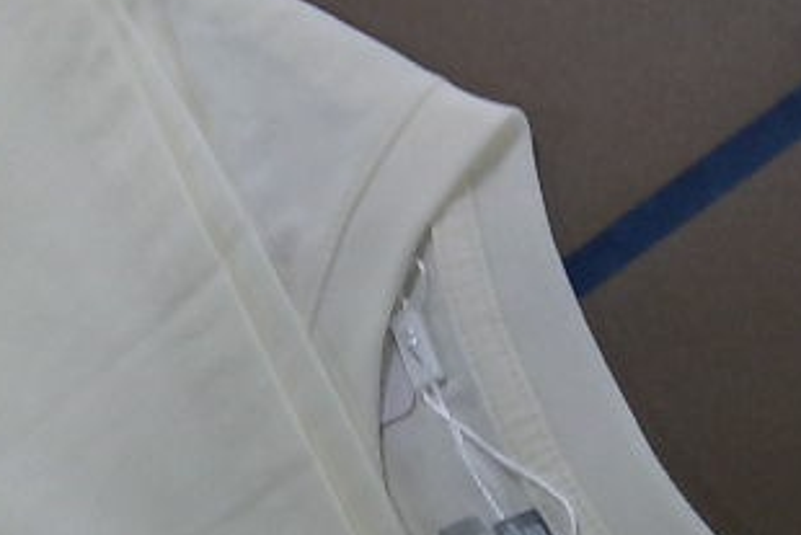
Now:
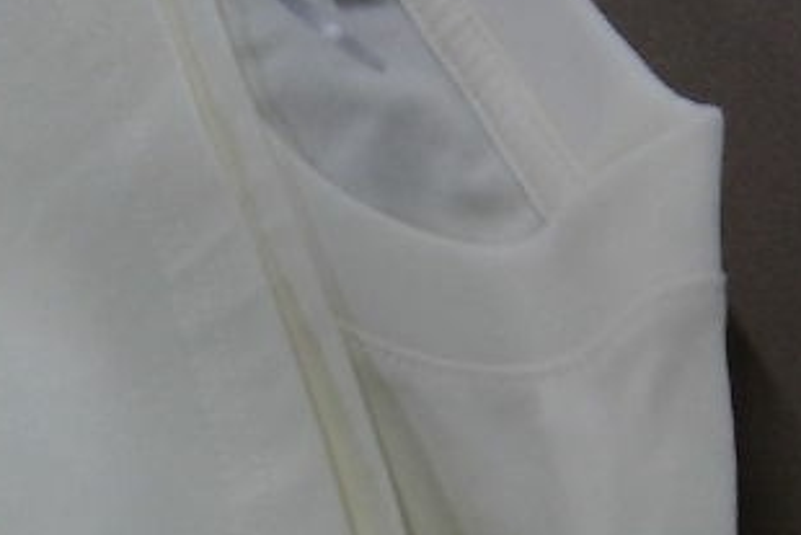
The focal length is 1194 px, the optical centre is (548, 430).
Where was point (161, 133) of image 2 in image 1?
out of view
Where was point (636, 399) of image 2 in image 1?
out of view
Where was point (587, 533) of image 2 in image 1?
out of view
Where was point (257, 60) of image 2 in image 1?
out of view
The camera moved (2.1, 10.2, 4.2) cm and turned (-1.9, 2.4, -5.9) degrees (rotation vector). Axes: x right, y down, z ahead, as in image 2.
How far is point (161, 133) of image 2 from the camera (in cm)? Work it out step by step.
Same point in image 1: out of view, so can't triangulate
Depth by eye ~ 22.6 cm
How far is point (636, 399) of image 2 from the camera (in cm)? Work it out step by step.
Same point in image 1: out of view, so can't triangulate
Depth by eye ~ 19.8 cm
